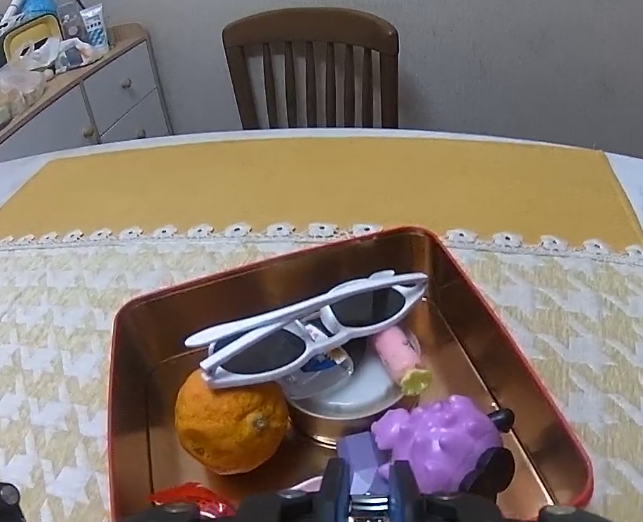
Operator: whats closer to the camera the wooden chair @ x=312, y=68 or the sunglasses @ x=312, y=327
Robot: The sunglasses
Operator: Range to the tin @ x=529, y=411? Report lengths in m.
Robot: 0.211m
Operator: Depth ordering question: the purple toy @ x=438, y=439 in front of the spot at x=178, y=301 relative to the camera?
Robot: Yep
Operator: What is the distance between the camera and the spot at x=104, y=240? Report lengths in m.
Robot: 0.442m
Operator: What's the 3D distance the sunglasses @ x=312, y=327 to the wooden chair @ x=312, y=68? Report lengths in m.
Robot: 1.003m
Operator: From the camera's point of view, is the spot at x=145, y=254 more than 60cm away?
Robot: Nope
